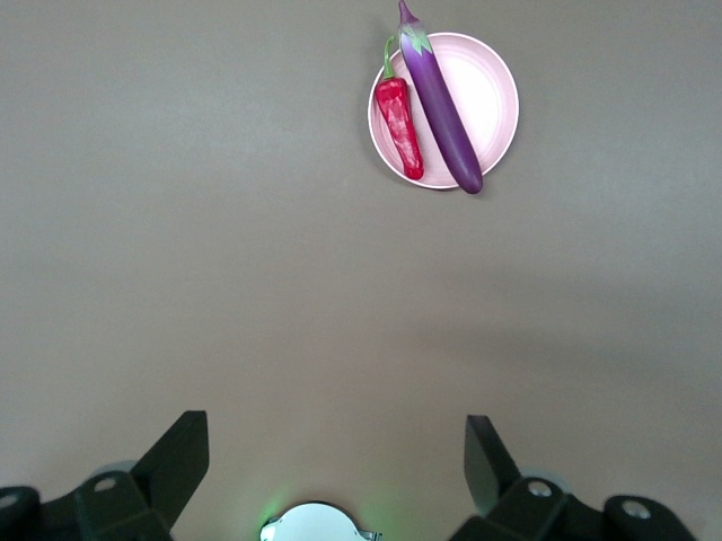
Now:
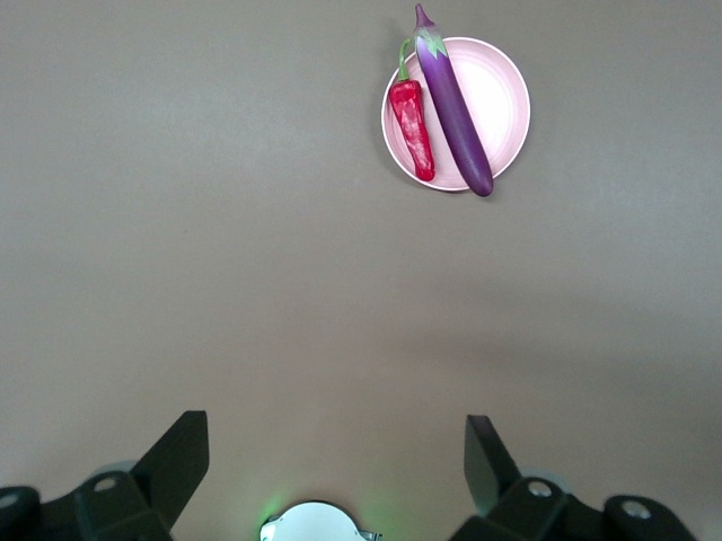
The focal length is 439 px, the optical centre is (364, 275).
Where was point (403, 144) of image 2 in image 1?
[391, 143]
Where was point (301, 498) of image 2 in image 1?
[301, 499]
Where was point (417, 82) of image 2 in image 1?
[403, 80]
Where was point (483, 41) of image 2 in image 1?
[469, 35]
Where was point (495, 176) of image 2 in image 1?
[485, 173]
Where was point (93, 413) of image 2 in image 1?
[91, 418]
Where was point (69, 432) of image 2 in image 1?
[68, 438]
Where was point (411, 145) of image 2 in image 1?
[398, 144]
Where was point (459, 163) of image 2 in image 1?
[448, 161]
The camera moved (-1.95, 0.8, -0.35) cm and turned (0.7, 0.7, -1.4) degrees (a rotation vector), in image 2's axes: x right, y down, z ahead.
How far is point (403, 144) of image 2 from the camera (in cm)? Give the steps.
Match in image 1: (391, 143)
Lens distortion: small
With the camera's turn undone = (391, 143) rotated by (-0.7, -0.7, 1.4) degrees = (389, 150)
Parallax in x = 389 - 403 = -14 px
Pixels from centre = 389 - 364 = 25 px
Depth = (focal length * move right - pixels from centre * move ahead) / parallax = (439 * (-1.95) - 25 * (-0.35)) / (-14) = (-856.05 - (-8.75)) / (-14) = -847.3 / (-14) = 60.5 cm
